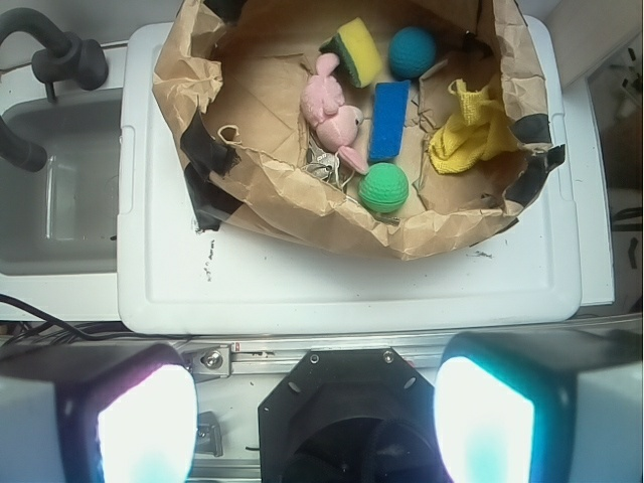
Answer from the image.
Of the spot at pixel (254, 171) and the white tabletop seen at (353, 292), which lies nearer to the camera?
spot at pixel (254, 171)
